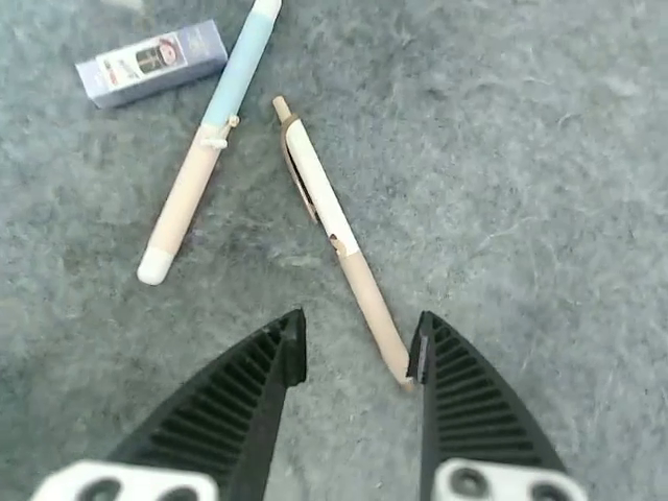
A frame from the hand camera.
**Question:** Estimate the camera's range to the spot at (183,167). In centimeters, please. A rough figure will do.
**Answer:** I'd say 21 centimeters.

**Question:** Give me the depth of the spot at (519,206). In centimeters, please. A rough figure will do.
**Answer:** Its depth is about 24 centimeters.

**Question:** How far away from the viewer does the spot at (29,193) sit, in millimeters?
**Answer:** Depth: 207 millimeters.

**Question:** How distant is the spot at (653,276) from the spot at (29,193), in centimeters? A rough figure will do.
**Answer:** About 31 centimeters apart.

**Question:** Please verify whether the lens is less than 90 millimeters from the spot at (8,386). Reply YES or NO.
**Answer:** NO

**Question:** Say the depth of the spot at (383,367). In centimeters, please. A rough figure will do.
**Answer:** The camera is 22 centimeters from the spot at (383,367).

